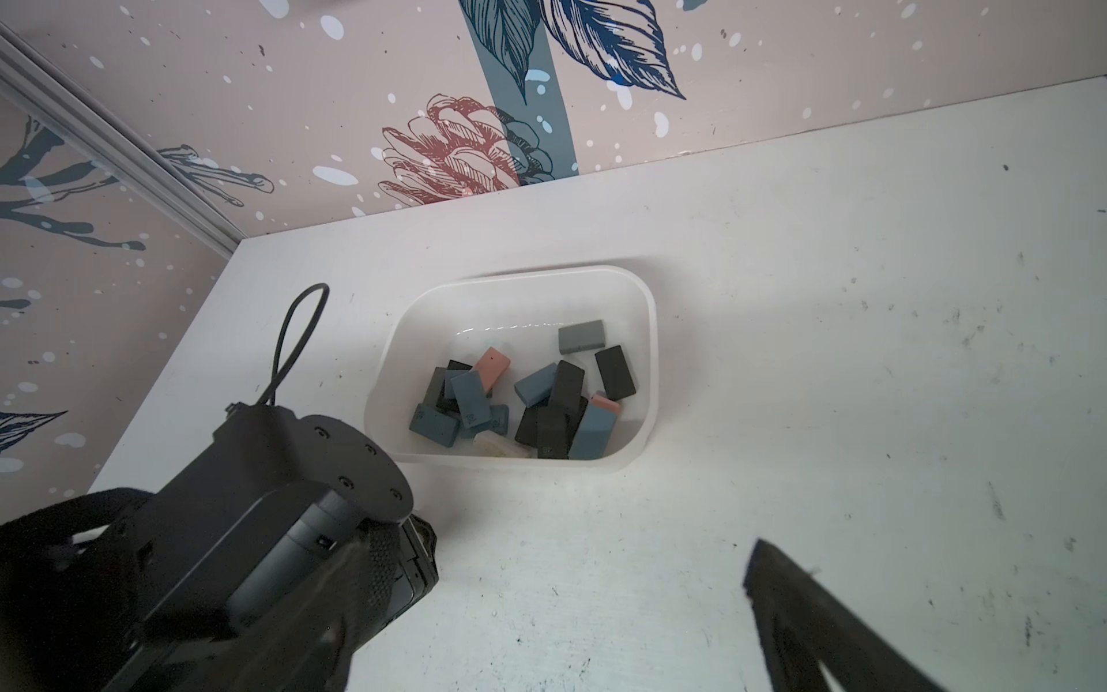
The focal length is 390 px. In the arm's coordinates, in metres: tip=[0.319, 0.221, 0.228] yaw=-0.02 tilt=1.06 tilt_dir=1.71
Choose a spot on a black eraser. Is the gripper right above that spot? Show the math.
Black eraser: at (609, 358)
Going straight down, the gripper lands at: (636, 598)
Gap right in the image ≈ -0.005 m
Gap up in the image ≈ 0.175 m
Image right, in the arm's axes = (cos(yaw), sin(yaw)) = (cos(-0.02), sin(-0.02)) = (1.000, -0.020)
Image up, in the arm's axes = (-sin(yaw), cos(yaw)) = (0.020, 1.000)
Move = gap right × image right + gap up × image up = -0.005 × (1.000, -0.020) + 0.175 × (0.020, 1.000) = (-0.002, 0.175) m
Target = tip + move = (0.319, 0.221) + (-0.002, 0.175) = (0.317, 0.396) m
Distance to move = √((-0.002)² + 0.175²) = 0.175 m
Lined up (within 0.02 m)? 0.175 ≥ 0.02, so no
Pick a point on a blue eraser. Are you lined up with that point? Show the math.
Blue eraser: at (532, 387)
Going straight down, the gripper lands at: (636, 598)
Gap right in the image ≈ -0.075 m
Gap up in the image ≈ 0.151 m
Image right, in the arm's axes = (cos(yaw), sin(yaw)) = (cos(-0.02), sin(-0.02)) = (1.000, -0.020)
Image up, in the arm's axes = (-sin(yaw), cos(yaw)) = (0.020, 1.000)
Move = gap right × image right + gap up × image up = -0.075 × (1.000, -0.020) + 0.151 × (0.020, 1.000) = (-0.072, 0.152) m
Target = tip + move = (0.319, 0.221) + (-0.072, 0.152) = (0.247, 0.373) m
Distance to move = √((-0.072)² + 0.152²) = 0.168 m
Lined up (within 0.02 m)? 0.168 ≥ 0.02, so no
